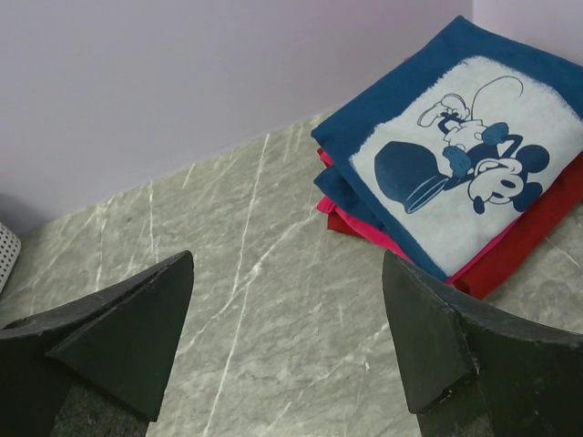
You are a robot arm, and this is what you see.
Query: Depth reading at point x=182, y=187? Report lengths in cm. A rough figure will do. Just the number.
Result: 63
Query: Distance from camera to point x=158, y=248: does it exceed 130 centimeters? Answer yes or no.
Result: No
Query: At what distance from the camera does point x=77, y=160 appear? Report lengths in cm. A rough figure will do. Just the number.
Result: 63
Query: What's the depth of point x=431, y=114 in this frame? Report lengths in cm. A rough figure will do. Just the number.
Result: 35
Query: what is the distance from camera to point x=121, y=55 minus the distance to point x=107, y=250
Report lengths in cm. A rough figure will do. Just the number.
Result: -8
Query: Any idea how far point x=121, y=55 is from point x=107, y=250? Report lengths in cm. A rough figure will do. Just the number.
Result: 31
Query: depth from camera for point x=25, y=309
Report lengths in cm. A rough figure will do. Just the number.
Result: 58
